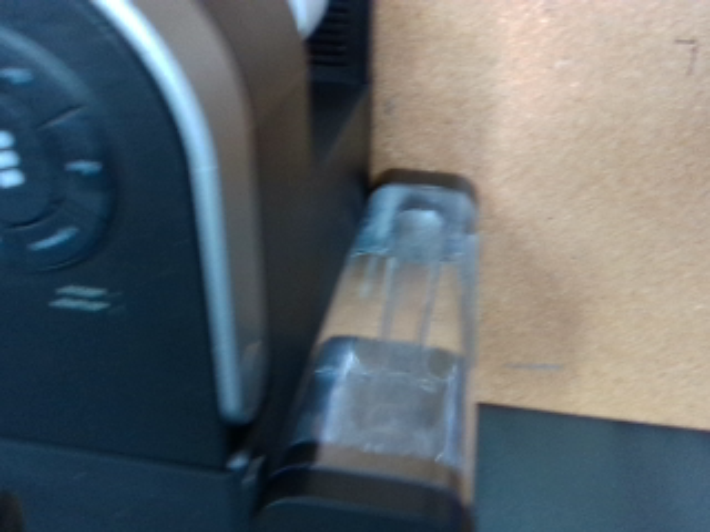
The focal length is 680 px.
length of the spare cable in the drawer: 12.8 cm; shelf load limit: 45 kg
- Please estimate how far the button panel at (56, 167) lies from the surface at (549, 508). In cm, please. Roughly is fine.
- Roughly 43cm
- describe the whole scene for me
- a black device with a curved silver trim and a round set of buttons fills the left side. next to it is a see-through plastic piece with dark ends. a tan, speckled board-like surface takes up much of the right, with a dark area below it.
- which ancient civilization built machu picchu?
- the inca
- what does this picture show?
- it shows part of a dark machine with round controls, with a clear plastic container-like piece beside it and a tan speckled board nearby.
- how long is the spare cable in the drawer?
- 12.8 cm
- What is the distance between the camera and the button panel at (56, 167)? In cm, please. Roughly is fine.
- Roughly 18cm
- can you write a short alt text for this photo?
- a blurry close-up of a black device with a silver-edged front next to a clear plastic part.
